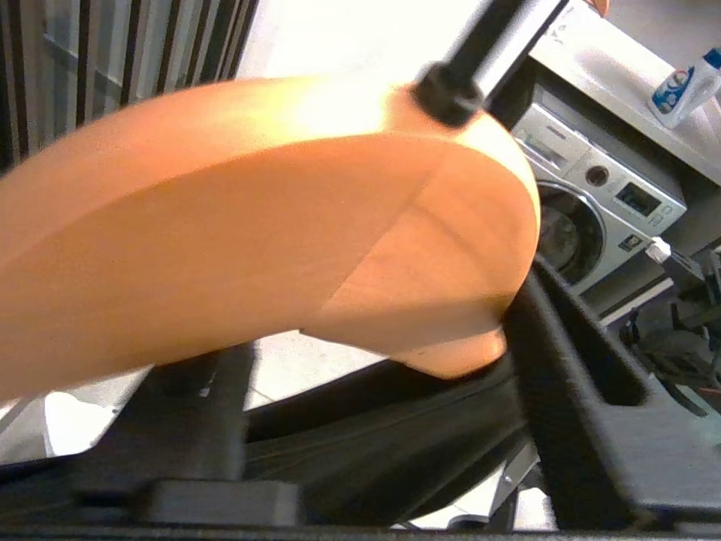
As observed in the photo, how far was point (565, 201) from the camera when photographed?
147.4 cm

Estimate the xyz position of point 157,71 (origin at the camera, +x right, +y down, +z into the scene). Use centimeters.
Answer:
(-45.0, -44.0, 106.8)

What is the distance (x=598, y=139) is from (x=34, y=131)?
136.9 cm

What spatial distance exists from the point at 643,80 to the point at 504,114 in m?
0.519

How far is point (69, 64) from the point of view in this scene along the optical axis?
2.548 ft

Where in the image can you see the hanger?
[194, 232]

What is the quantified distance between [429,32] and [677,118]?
743mm

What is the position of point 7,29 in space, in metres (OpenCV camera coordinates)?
(-0.465, -0.317, 0.625)

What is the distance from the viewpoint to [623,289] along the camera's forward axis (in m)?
1.524

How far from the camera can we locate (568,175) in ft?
4.696

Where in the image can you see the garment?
[369,443]

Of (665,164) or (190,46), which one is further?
(665,164)

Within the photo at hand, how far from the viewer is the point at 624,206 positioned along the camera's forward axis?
1.433 m

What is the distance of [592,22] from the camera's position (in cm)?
172.8

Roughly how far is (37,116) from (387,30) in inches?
34.56

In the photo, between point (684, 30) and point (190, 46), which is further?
point (684, 30)

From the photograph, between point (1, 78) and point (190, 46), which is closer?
point (1, 78)

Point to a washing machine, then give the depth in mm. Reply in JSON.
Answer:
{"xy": [601, 203], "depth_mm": 1448}

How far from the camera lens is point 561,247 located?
5.144 feet

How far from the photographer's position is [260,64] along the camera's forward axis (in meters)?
1.465
